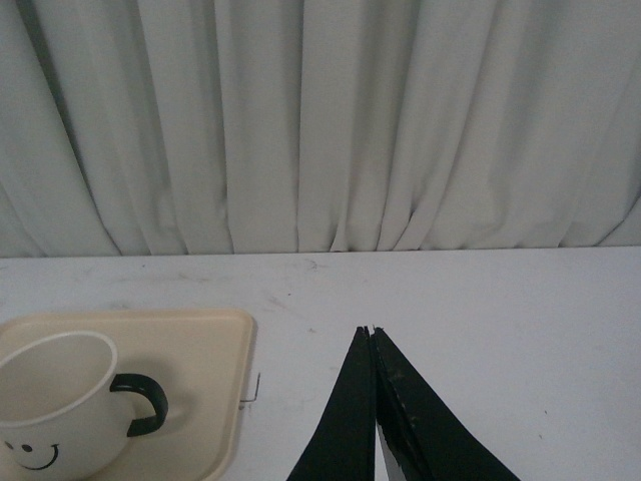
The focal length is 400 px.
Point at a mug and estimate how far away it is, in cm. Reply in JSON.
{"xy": [67, 425], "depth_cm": 27.2}
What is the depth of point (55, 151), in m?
0.487
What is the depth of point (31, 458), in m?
0.279
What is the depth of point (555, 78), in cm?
47.1
